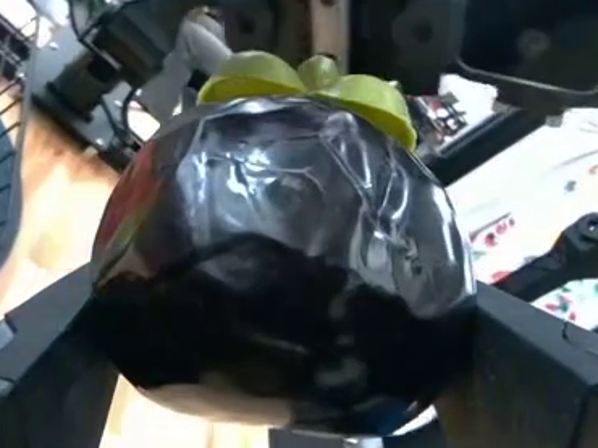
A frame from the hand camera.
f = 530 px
| the dark round fruit at [280, 312] span across | 2 inches |
